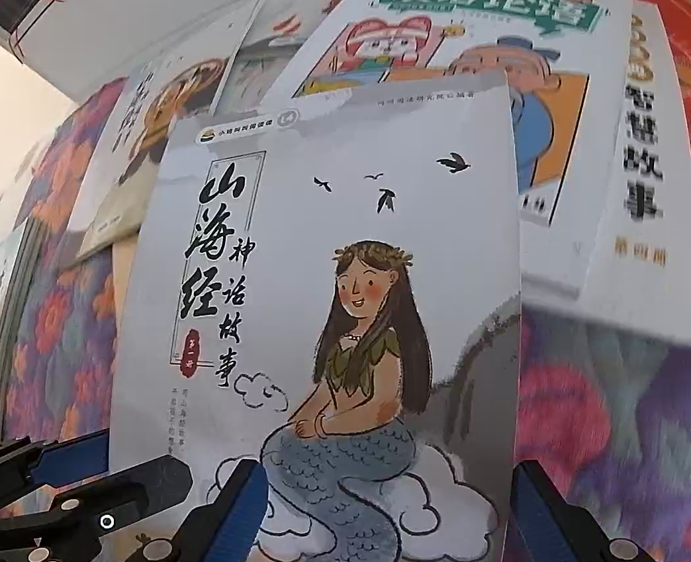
Query: Can you tell how far point column 189, row 498 is from the camera, in inches?
Result: 5.3
Query: Can you tell how far point column 374, row 327 is from the camera, in inches?
Result: 5.1
Query: Can you tell how far point column 488, row 53 is from the camera, in inches?
Result: 6.5
Query: Can you tell how far point column 670, row 120 is from the camera, in inches?
Result: 5.0
Query: Can you tell how far point column 682, row 460 is from the camera, in inches?
Result: 3.4
